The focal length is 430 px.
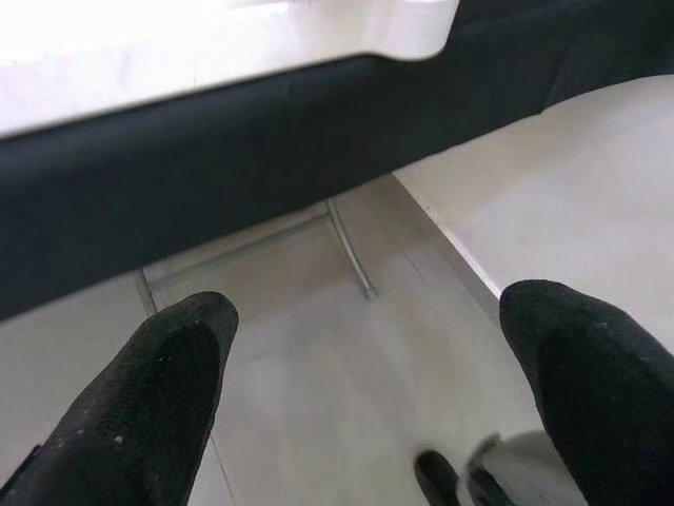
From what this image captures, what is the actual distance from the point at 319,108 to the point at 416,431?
2.339 feet

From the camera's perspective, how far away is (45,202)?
0.21m

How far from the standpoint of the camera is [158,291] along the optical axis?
2.812 ft

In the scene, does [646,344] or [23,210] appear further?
[23,210]

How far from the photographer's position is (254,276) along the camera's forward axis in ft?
2.95

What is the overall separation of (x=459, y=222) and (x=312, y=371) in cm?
42.4

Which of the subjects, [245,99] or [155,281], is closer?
[245,99]

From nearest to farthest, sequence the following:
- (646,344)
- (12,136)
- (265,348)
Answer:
(646,344)
(12,136)
(265,348)

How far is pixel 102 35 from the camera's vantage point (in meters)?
0.18

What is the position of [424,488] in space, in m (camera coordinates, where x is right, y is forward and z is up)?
(0.145, 0.747, -0.413)

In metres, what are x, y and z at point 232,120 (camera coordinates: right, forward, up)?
(-0.059, 0.233, 0.071)

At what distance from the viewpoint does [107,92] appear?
7.82 inches

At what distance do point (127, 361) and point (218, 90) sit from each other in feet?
0.60

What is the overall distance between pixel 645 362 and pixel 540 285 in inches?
1.15

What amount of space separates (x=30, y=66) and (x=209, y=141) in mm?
82

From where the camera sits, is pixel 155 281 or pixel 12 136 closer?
pixel 12 136

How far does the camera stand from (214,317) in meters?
0.09

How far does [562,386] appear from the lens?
0.08 m

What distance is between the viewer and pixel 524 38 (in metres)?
0.29

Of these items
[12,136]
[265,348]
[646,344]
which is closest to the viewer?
[646,344]

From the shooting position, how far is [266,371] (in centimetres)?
82.8

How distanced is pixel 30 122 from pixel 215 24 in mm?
95

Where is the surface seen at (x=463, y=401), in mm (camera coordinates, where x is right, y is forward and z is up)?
(235, 827, -288)
